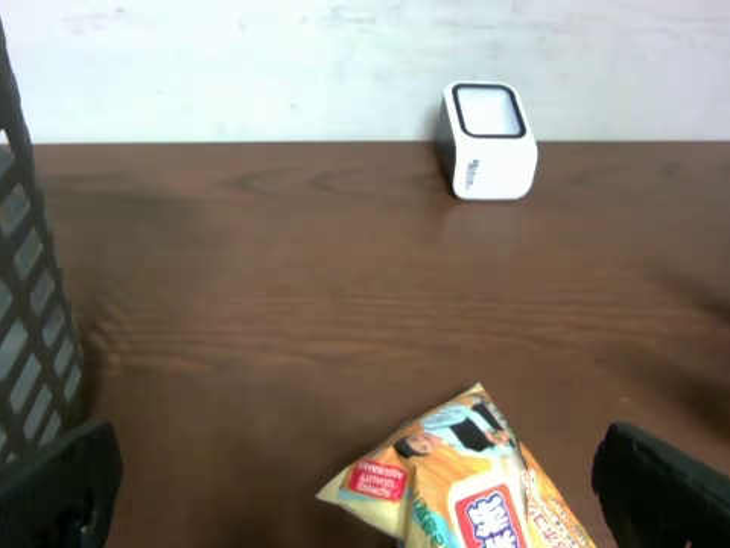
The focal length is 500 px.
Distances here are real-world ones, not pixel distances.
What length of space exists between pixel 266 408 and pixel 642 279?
14.07 inches

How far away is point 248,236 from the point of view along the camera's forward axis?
1.481 ft

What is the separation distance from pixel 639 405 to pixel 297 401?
0.790 feet

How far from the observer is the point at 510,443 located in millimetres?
274

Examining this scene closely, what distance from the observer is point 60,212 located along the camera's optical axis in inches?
17.86

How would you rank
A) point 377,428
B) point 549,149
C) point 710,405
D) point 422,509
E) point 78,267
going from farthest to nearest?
1. point 549,149
2. point 78,267
3. point 710,405
4. point 377,428
5. point 422,509

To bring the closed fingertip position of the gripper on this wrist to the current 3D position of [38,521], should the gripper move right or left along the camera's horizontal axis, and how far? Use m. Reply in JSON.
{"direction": "left", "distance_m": 0.046}

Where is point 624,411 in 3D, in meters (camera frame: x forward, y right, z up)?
(0.345, 0.180, -0.096)

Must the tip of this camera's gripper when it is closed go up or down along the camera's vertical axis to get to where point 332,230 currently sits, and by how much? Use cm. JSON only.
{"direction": "up", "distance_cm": 7.5}

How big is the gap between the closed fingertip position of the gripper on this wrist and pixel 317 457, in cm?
22.0

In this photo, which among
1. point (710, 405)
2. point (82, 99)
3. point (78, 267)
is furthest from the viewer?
point (82, 99)

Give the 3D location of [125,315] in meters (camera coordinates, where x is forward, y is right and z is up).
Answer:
(0.368, -0.181, -0.032)

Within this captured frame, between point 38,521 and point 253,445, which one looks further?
point 253,445

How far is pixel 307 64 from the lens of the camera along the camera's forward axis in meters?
0.538

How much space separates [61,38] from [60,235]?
0.695 feet

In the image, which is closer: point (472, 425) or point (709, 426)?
point (472, 425)

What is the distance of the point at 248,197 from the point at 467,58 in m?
0.292

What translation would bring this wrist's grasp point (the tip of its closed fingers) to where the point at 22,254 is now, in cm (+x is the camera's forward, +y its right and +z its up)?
(12.2, -15.1, 4.2)

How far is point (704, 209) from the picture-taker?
555mm

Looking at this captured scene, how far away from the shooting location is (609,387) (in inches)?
14.18

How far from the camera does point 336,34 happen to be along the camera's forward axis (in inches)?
20.53

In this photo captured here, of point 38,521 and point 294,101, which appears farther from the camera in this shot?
point 294,101

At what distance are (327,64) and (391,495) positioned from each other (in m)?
0.455

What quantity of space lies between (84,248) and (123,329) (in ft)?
0.360

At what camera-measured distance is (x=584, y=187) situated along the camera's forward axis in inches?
22.41

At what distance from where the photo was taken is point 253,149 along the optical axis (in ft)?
1.880

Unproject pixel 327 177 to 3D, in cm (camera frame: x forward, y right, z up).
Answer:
(54.1, -4.1, 10.6)
